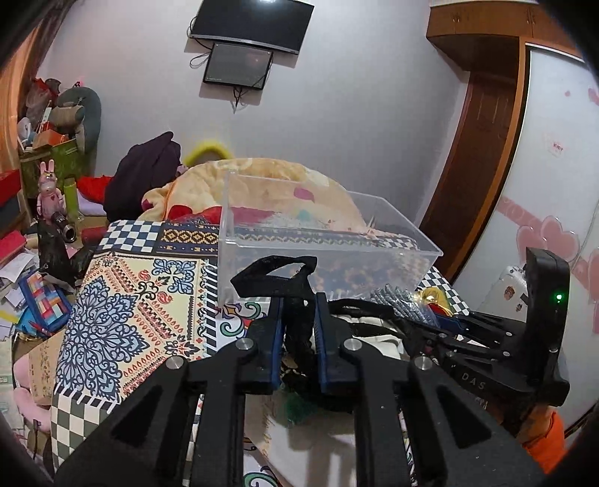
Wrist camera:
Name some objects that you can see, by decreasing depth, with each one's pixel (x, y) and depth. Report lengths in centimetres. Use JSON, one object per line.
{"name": "small black monitor", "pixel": [231, 64], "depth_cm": 105.7}
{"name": "yellow floral blanket", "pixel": [201, 188], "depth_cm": 69.7}
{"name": "dark purple garment", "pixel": [154, 163], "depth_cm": 67.7}
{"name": "red cloth", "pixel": [176, 211], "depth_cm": 57.2}
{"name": "red cloth", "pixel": [212, 214], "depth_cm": 47.6}
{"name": "clear plastic box", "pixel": [361, 244], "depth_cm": 37.0}

